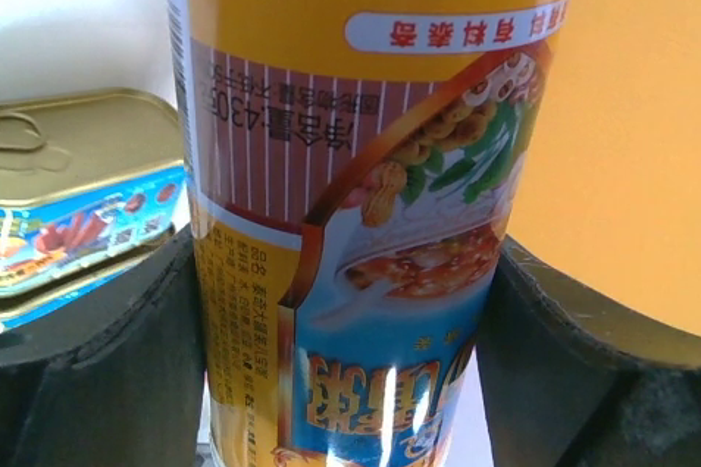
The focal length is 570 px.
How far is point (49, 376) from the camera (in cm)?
5.8
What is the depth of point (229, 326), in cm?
10.5
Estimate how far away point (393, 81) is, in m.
0.07
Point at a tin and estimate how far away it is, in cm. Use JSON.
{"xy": [46, 187], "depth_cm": 19.5}
